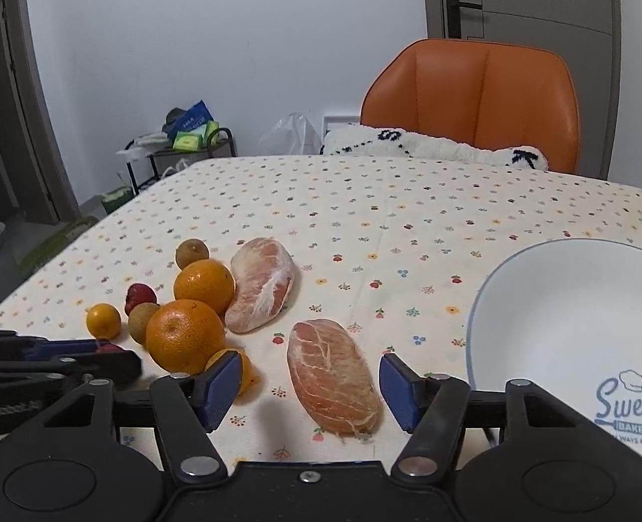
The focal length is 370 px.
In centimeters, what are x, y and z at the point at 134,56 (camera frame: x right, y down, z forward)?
(-106.6, -119.7, 171.5)

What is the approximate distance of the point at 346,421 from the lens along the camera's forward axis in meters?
0.150

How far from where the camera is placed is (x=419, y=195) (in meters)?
0.358

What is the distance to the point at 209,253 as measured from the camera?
0.301 m

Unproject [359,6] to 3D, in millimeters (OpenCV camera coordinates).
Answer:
(171, -1096, 1325)

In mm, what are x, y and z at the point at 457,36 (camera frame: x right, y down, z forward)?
(571, -935, 1268)

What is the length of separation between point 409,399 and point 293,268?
6.57 inches

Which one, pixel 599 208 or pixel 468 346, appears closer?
pixel 468 346

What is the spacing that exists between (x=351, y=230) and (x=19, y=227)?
136.71 inches

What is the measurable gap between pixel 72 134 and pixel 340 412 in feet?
9.385

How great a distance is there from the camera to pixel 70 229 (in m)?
2.213

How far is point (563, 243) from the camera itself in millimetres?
195

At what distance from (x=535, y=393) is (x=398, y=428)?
0.291 feet

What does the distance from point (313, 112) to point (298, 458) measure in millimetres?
1718

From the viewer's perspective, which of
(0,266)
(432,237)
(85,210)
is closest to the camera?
(432,237)

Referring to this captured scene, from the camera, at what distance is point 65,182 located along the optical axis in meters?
2.172

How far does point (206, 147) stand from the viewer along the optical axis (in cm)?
169.6

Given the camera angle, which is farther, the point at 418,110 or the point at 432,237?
the point at 418,110

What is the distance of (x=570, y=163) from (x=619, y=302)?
0.439 meters

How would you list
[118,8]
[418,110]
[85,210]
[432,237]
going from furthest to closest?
[85,210] > [118,8] > [418,110] > [432,237]

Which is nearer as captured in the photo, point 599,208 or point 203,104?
point 599,208

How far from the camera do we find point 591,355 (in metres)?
0.162

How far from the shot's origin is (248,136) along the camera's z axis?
1.837 metres
